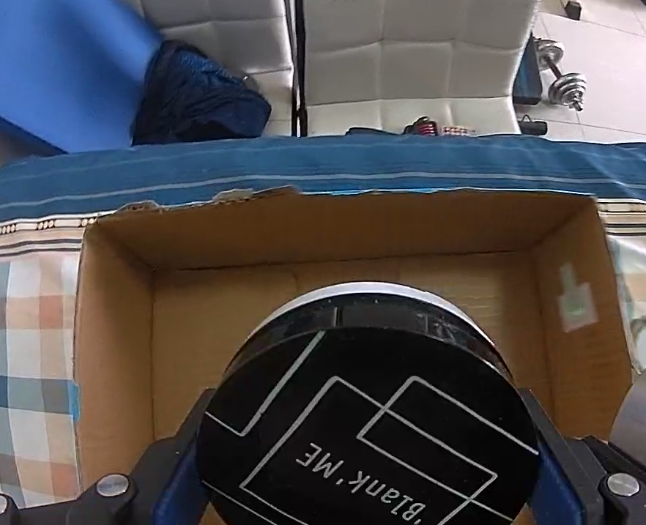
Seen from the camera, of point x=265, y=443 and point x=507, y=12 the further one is point x=507, y=12.
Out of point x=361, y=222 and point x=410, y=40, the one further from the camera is point x=410, y=40.
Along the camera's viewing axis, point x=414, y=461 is 4 inches out.
